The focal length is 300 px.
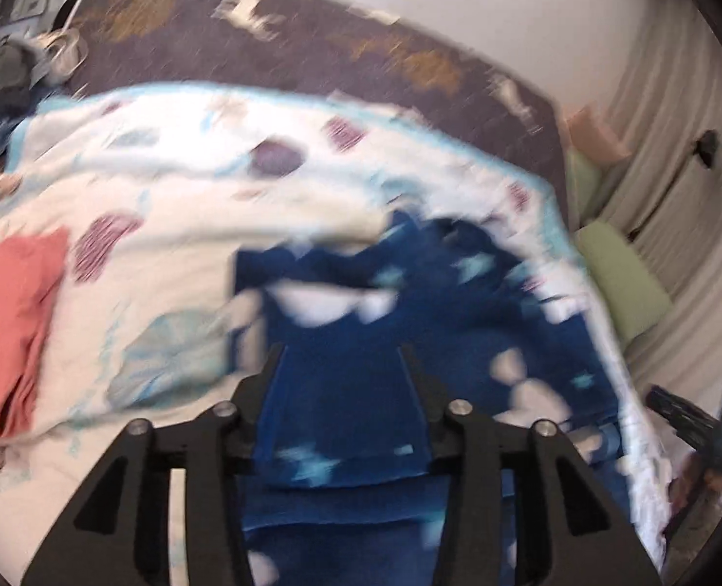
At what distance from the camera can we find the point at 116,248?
0.230m

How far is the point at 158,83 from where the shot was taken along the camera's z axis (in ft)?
1.503

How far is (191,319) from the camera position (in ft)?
0.655

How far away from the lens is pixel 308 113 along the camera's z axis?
542 mm

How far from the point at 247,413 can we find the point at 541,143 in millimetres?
1227

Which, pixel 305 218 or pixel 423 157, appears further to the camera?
pixel 423 157

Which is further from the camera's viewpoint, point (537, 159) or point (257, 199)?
point (537, 159)

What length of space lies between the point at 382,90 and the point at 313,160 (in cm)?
36.7

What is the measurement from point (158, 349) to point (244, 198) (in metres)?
0.217

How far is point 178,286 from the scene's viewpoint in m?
0.219

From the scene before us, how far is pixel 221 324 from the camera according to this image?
0.201 meters

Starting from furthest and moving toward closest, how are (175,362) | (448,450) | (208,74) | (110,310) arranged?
1. (208,74)
2. (110,310)
3. (175,362)
4. (448,450)

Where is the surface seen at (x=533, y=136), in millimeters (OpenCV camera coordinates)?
(652, -563, 864)

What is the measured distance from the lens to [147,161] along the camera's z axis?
35.7 cm

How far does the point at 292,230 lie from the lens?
0.292 m

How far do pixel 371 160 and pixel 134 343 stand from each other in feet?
1.725

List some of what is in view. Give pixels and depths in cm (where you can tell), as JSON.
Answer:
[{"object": "folded coral-red garment", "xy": [10, 321]}, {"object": "white patterned bedspread", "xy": [160, 204], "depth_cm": 27.8}, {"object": "dark brown patterned blanket", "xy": [306, 33], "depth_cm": 60.0}]

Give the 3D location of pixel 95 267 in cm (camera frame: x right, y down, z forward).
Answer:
(-27.0, -2.2, 21.6)
